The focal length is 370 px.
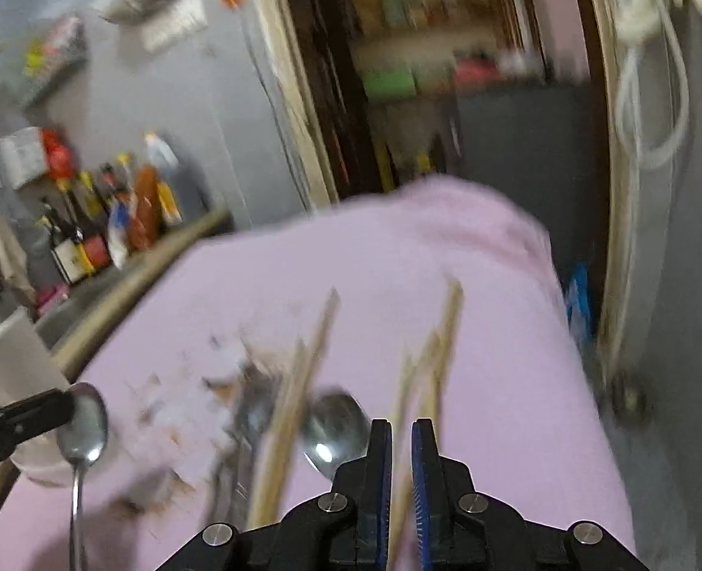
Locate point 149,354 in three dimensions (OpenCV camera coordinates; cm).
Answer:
(-21.2, 6.4, 34.3)

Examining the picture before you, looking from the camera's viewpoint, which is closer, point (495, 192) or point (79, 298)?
point (79, 298)

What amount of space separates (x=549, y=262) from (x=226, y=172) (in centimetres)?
74.1

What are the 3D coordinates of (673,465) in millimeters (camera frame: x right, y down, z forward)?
(828, 441, 597)

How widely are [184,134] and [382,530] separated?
0.926 meters

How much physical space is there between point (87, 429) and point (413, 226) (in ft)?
1.108

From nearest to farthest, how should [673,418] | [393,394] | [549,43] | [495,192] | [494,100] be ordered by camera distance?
[393,394] < [673,418] < [494,100] < [495,192] < [549,43]

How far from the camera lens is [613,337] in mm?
854

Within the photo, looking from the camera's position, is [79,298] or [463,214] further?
[79,298]

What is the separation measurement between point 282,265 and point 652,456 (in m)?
1.012

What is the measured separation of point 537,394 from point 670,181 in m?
0.821

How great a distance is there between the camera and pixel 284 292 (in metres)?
0.358

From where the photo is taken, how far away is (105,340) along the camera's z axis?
1.535ft

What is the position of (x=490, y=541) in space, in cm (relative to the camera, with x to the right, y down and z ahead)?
(2.6, 4.9, 5.6)

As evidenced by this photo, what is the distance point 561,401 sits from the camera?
0.527 feet

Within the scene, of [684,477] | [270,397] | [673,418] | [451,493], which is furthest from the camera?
[673,418]

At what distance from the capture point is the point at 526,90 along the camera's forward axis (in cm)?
91.1

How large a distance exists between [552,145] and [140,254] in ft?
3.876

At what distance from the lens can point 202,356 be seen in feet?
0.993

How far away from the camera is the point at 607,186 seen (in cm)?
74.0

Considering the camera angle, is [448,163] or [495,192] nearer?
[495,192]

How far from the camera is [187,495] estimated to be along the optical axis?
180mm

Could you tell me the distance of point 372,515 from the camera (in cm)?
7.1
